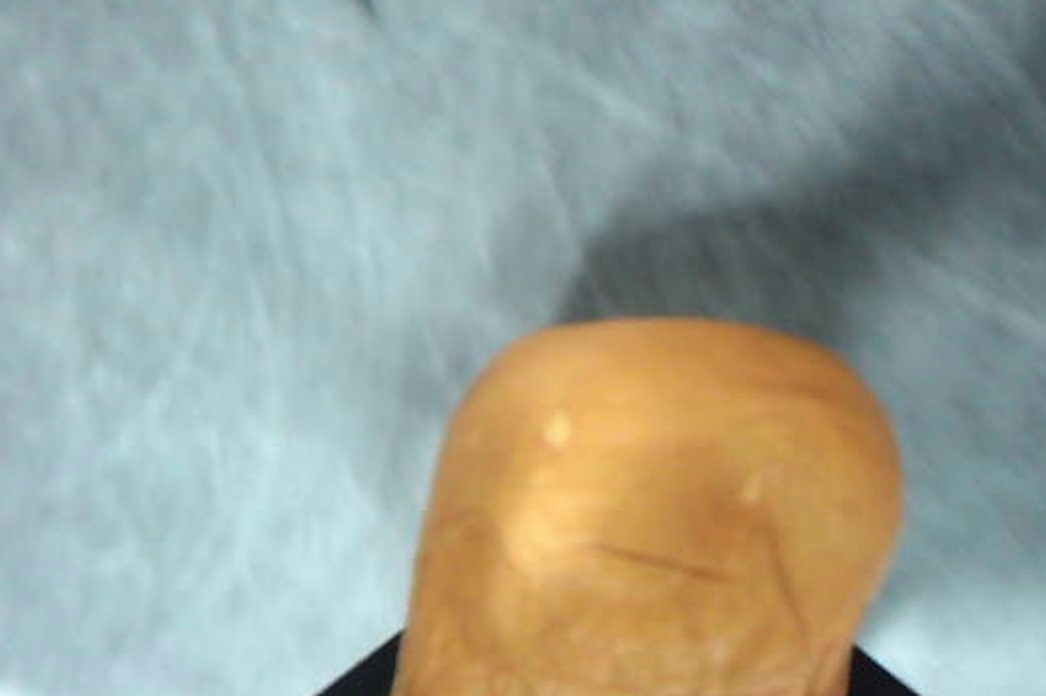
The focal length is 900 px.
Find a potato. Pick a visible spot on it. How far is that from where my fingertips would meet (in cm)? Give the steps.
Where the fingertips would meet: pixel (610, 644), depth ≈ 12.3 cm
Potato: pixel (657, 553), depth ≈ 7.7 cm
Forward = object depth − fingertip depth = 7.7 − 12.3 = -4.6 cm
Right of the fingertips ≈ 0.4 cm
Down from the fingertips ≈ -1.9 cm
Total distance = √(forward² + right² + down²) = √((-4.6)² + 0.4² + (-1.9)²) = 5.0 cm
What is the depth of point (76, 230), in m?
0.120
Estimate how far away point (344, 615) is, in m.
0.142
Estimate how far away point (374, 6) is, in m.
0.102
